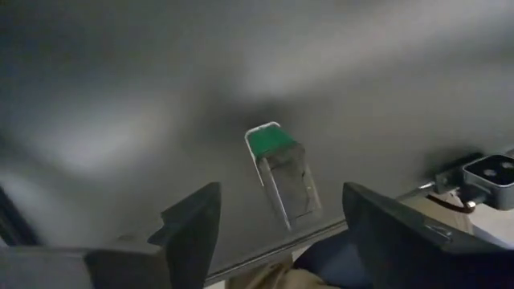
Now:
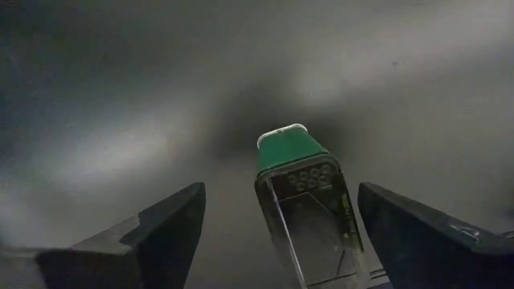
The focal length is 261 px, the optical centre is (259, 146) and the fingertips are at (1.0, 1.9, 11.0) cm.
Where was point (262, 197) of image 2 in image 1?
[261, 169]
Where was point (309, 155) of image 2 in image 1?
[286, 143]
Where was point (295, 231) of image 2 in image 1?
[281, 187]
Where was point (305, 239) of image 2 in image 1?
[286, 191]
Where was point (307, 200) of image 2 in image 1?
[287, 169]
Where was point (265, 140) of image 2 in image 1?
[252, 134]
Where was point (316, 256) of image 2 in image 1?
[293, 201]
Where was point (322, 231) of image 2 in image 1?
[296, 186]
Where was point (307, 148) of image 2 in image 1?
[284, 139]
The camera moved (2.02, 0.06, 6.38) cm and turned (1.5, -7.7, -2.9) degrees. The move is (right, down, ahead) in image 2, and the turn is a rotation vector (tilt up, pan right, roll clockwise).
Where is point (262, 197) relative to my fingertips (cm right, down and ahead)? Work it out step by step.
Match in image 1: (261, 169)
Lens distortion: small
Without the rotation = (261, 169) rotated by (-1.5, 7.7, 2.9) degrees = (295, 177)
Parallax in x = 295 - 262 = 33 px
Pixels from centre = 295 - 259 = 36 px
Depth = (focal length * move right - pixels from centre * move ahead) / parallax = (261 * 2.02 - 36 * 6.38) / 33 = (527.22 - 229.68) / 33 = 297.54 / 33 = 9.0 cm
Right of the camera = (x - centre x) * depth / focal length = (262 - 259) * 9.0 / 261 = 0.1 cm
Down from the camera = (y - centre y) * depth / focal length = (197 - 146) * 9.0 / 261 = 1.8 cm
From the fingertips = (right, down, depth) - fingertips = (0.1, 1.8, 9.0) - (1.0, 1.9, 11.0) = (-0.9, -0.1, -2.0) cm
Between the fingers? yes
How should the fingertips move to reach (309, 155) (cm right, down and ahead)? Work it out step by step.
Match in image 1: (286, 143)
Lens distortion: small
Without the rotation = (286, 143) rotated by (-1.5, 7.7, 2.9) degrees = (322, 152)
Parallax in x = 322 - 309 = 13 px
Pixels from centre = 322 - 259 = 63 px
Depth = (focal length * move right - pixels from centre * move ahead) / parallax = (261 * 2.02 - 63 * 6.38) / 13 = (527.22 - 401.94) / 13 = 125.28 / 13 = 9.6 cm
Right of the camera = (x - centre x) * depth / focal length = (309 - 259) * 9.6 / 261 = 1.8 cm
Down from the camera = (y - centre y) * depth / focal length = (155 - 146) * 9.6 / 261 = 0.3 cm
From the fingertips = (right, down, depth) - fingertips = (1.8, 0.3, 9.6) - (1.0, 1.9, 11.0) = (0.8, -1.6, -1.4) cm
Between the fingers? no
